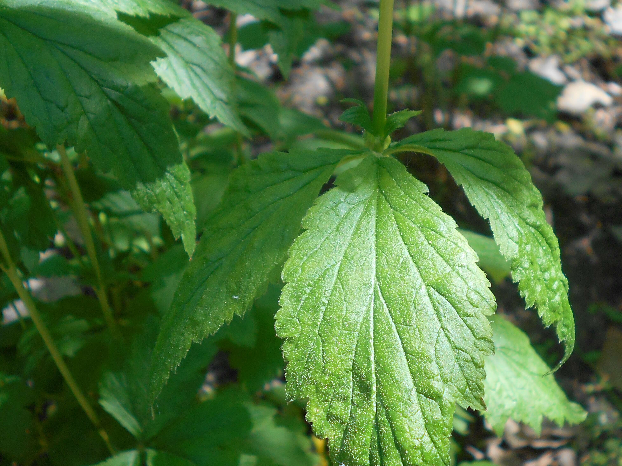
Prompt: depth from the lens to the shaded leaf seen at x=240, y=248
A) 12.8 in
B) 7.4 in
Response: B)

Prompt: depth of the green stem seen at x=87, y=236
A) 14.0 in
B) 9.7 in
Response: B)

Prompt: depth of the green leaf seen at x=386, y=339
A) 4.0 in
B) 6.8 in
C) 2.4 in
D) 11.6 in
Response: B)

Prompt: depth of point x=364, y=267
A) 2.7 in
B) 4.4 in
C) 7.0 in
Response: C)

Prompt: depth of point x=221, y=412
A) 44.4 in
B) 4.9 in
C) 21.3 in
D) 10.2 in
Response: D)

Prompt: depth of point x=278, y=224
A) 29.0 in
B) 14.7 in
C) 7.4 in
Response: C)

